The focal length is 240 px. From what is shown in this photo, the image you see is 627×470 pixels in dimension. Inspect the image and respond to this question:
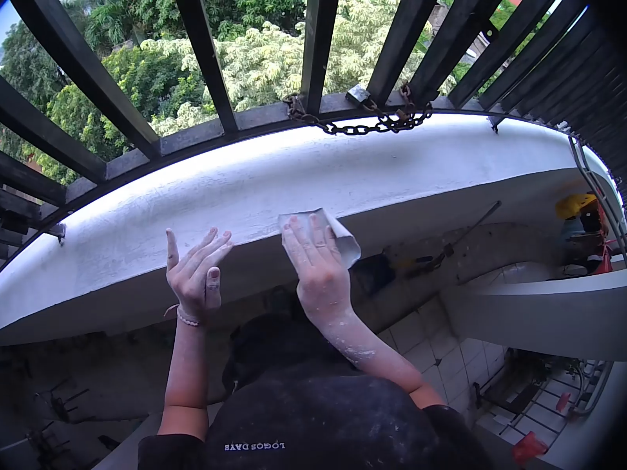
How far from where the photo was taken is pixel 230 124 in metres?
0.274

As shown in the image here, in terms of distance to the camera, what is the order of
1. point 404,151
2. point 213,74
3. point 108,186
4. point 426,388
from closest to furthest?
point 213,74 → point 108,186 → point 426,388 → point 404,151

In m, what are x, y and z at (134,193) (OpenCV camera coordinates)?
(-0.338, -0.079, 0.360)

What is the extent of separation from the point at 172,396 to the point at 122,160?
403 millimetres

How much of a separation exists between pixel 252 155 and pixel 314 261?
216mm

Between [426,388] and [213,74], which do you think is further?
[426,388]

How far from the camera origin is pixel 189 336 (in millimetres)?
316

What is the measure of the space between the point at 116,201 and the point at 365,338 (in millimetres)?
517

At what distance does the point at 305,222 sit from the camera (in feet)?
1.195

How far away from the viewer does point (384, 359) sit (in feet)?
1.076

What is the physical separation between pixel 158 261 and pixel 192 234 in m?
0.077

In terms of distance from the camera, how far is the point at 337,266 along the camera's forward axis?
13.12 inches

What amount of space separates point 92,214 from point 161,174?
189 millimetres

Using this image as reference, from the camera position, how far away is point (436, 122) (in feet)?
1.500

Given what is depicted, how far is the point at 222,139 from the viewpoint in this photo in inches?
11.83

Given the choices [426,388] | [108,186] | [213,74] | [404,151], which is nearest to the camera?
[213,74]

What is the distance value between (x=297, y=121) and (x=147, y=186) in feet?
0.984

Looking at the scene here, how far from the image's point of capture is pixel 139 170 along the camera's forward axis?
0.287m

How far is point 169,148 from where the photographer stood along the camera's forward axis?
280mm

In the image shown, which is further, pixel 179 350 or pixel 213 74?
pixel 179 350

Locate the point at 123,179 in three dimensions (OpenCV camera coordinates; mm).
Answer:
(-293, -88, 282)

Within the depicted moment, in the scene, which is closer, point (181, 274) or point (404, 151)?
point (181, 274)

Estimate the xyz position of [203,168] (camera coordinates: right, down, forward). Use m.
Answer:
(-0.192, -0.118, 0.382)
